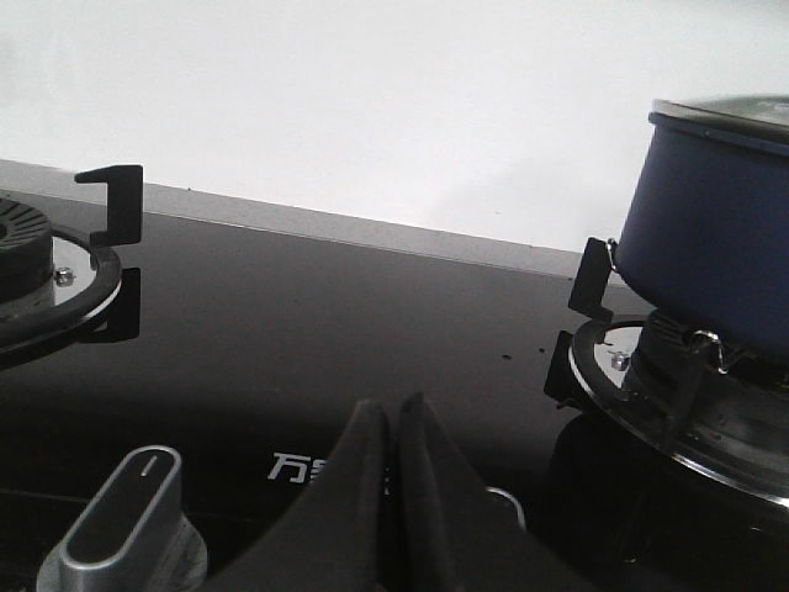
Is the pot located at x=715, y=236 at a distance of less than 33 cm from the tips of the gripper fingers?
yes
